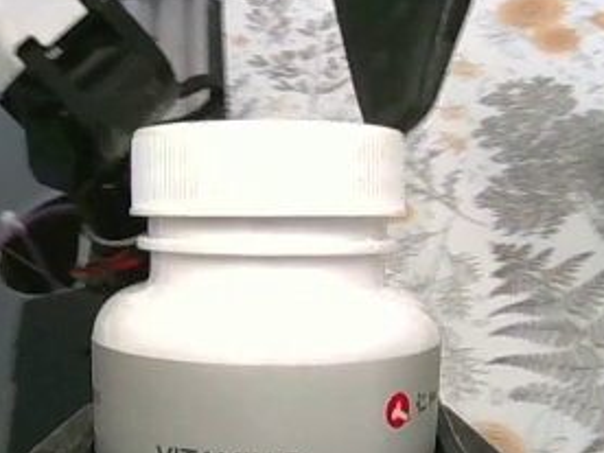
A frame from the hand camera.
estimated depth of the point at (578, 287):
45.5 centimeters
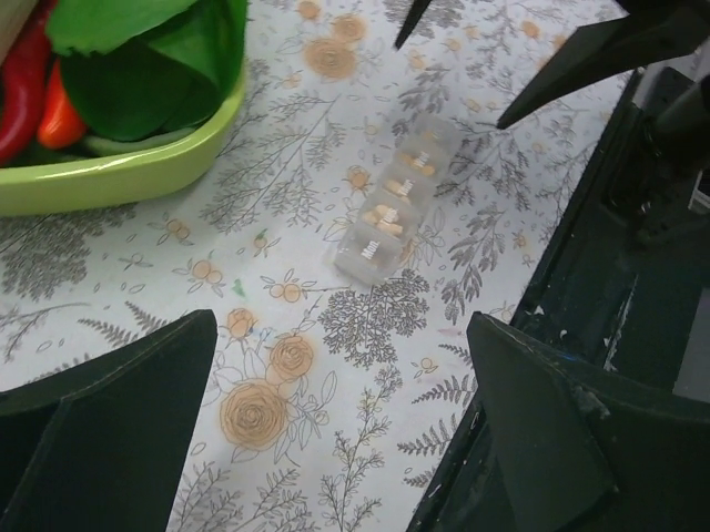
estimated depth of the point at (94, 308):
26.5 centimeters
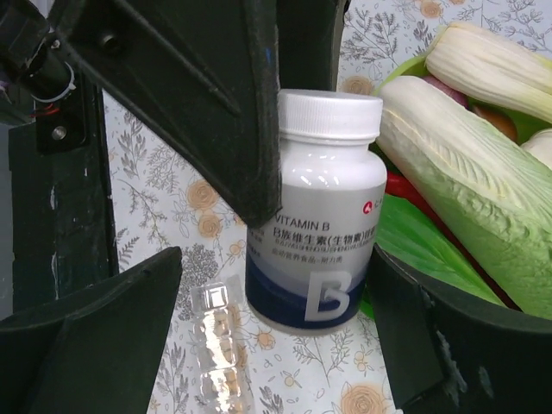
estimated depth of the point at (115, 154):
43.8 centimeters
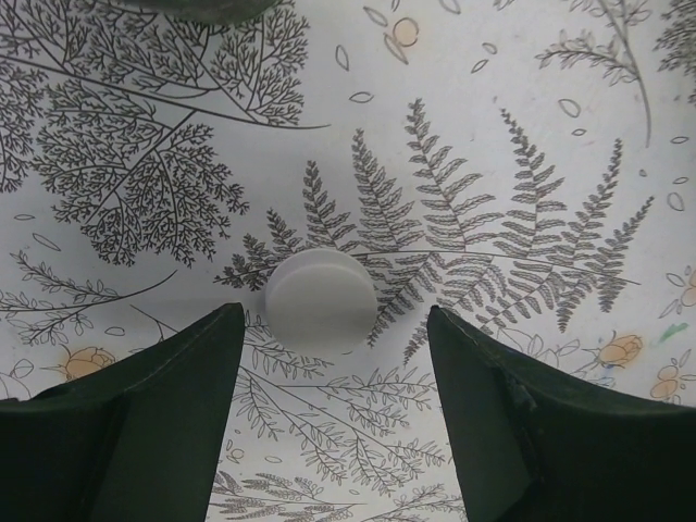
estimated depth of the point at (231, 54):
11.9 centimeters
